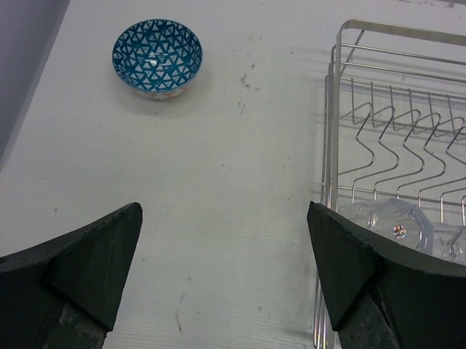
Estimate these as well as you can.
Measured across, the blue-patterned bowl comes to 4.2 inches.
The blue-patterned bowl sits 16.3 inches from the camera.
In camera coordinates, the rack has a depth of 17.1 inches.
